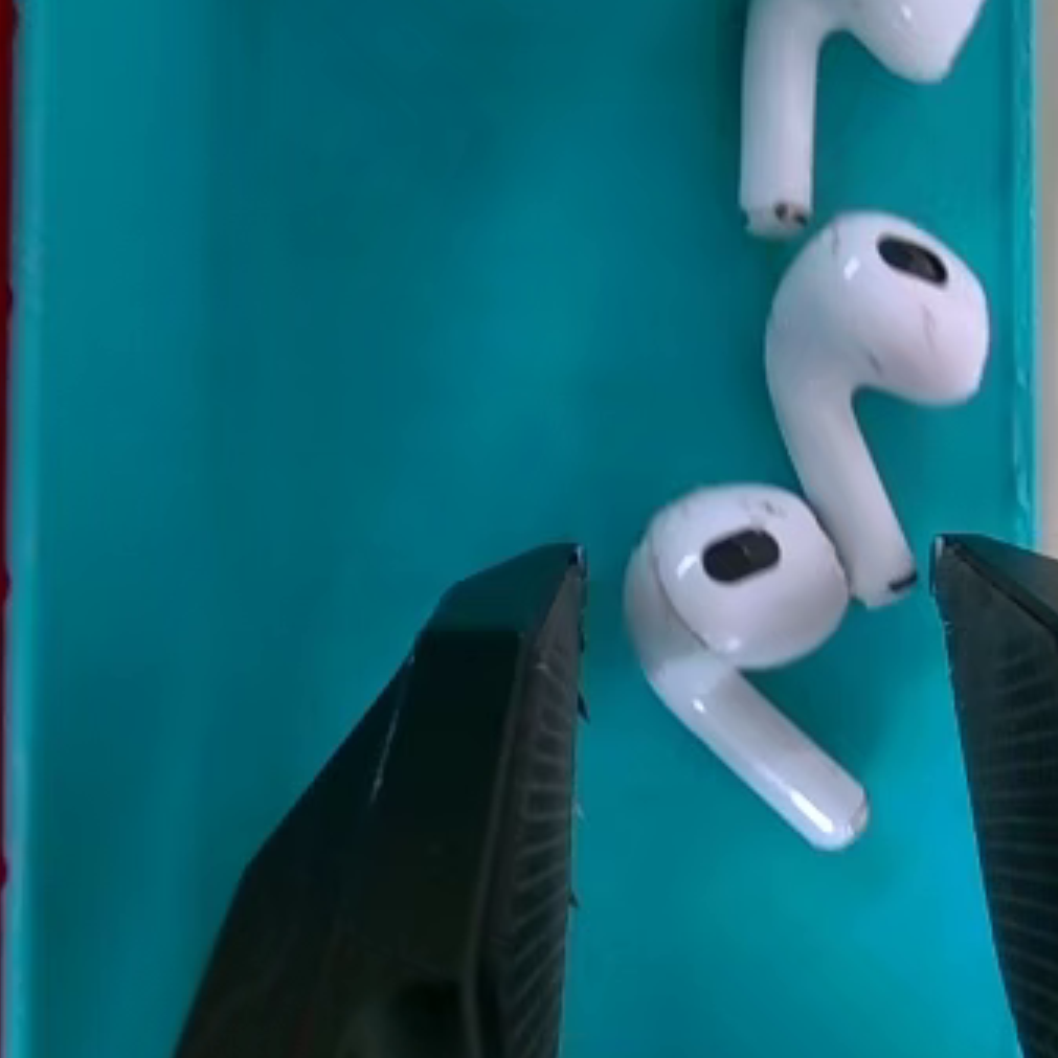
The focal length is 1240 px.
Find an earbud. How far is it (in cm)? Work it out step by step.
Position in the image: (733, 576)
Edges: (725, 489), (754, 789)
Apparent size = √((754 - 725)² + (789 - 489)²) = 301 px
Real size ≈ 2.8 cm
Depth = focal length · real size / apparent size = 1240 · 2.8 / 301 = 11.5 cm
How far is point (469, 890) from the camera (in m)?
0.061
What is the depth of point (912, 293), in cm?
11.2
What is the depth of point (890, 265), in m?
0.112
